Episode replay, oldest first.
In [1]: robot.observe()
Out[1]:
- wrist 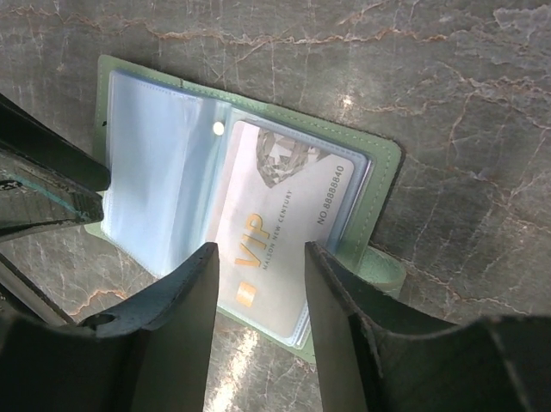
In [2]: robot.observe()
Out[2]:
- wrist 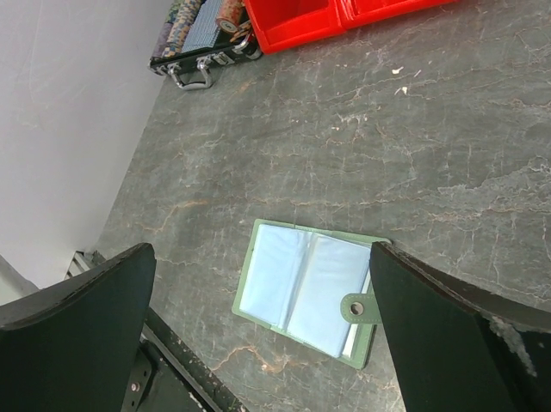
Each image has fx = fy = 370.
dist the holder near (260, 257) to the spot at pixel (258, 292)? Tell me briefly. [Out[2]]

3.5 centimetres

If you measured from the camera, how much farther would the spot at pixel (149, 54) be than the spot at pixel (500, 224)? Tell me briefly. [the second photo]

46.8 centimetres.

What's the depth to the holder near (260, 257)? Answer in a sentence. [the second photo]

It's roughly 38.0 centimetres from the lens.

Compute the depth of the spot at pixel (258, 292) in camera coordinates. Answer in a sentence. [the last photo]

It's about 37.1 centimetres away.

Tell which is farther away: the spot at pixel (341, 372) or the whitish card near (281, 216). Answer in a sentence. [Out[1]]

The whitish card near (281, 216) is deeper.

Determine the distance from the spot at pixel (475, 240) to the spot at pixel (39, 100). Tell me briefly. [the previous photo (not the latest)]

Roughly 25.4 centimetres in a straight line.

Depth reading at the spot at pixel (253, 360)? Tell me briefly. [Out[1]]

Approximately 18.7 centimetres.

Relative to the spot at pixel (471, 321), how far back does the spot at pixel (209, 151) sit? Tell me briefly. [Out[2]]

Looks like 44.6 centimetres.

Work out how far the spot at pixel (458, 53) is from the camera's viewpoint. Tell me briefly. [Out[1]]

Close to 12.5 centimetres.

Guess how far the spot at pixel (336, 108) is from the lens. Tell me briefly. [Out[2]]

Approximately 38.9 centimetres.

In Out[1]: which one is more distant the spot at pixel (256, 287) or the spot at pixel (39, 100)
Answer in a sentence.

It would be the spot at pixel (39, 100).

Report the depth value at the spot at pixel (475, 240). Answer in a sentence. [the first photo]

It's 13.3 centimetres away.

